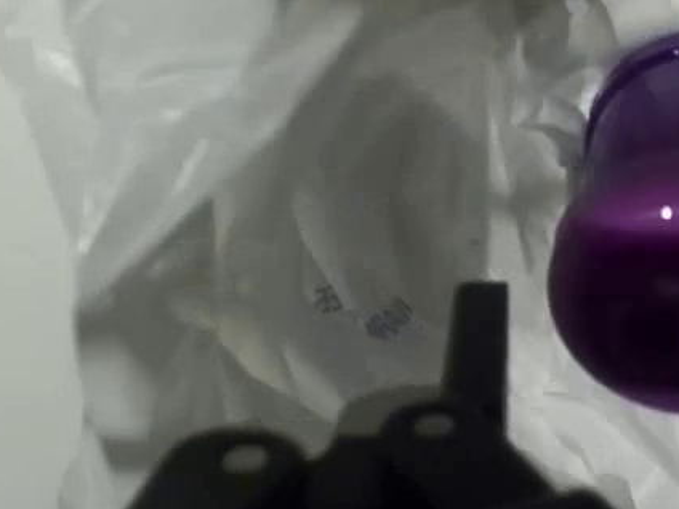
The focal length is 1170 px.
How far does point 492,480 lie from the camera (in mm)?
110

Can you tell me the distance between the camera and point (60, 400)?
0.306 m

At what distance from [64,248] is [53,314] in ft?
0.065

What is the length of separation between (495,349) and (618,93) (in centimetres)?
8.1

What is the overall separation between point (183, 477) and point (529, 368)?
14.7 centimetres

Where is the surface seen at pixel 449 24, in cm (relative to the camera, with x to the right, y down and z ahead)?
(2.0, -4.2, 21.4)

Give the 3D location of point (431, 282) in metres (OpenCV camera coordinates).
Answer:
(0.019, 0.006, 0.242)

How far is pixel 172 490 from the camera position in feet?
0.376

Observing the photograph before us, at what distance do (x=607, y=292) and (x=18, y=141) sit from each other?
5.79 inches

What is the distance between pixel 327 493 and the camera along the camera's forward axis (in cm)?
12.1

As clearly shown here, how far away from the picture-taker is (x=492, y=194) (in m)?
0.236

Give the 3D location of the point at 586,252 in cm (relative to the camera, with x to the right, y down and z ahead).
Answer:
(3.7, 0.0, 17.2)

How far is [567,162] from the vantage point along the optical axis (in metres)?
0.225

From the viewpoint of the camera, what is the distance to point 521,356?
0.251 metres

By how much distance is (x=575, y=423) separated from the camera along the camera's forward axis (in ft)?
0.837

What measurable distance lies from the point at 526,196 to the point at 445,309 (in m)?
0.030

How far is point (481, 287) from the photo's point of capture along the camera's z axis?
15.7 cm
